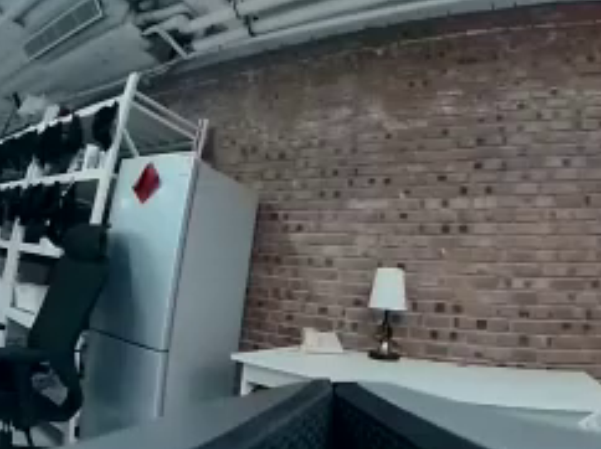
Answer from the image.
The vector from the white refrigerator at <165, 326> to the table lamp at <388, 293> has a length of 35.6 inches.
